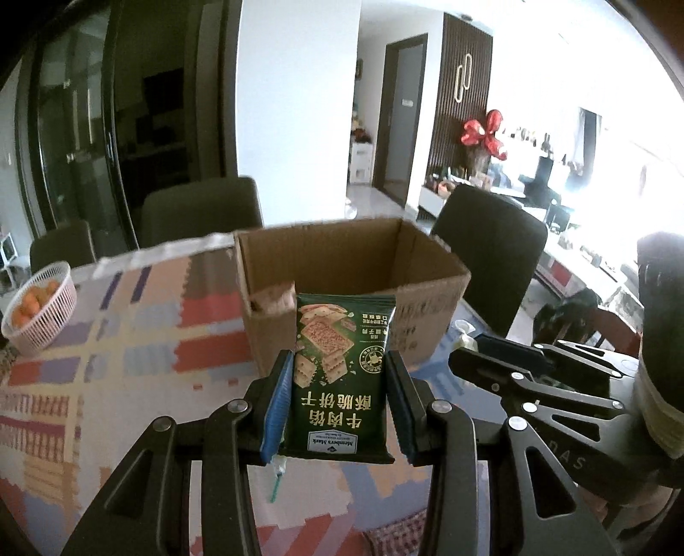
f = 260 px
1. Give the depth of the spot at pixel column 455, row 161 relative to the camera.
The camera is 226.7 cm from the spot at pixel column 455, row 161.
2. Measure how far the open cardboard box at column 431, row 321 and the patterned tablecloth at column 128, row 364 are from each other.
I'd say 42.6 cm.
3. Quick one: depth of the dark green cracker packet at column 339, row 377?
It's about 10.7 cm away.
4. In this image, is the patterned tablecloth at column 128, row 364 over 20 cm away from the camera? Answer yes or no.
Yes
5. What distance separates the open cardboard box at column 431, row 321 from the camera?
27.8 cm or so.
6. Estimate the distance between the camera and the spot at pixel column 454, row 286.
It's roughly 25.0 cm from the lens.
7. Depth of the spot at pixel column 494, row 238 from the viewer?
About 67.1 cm.
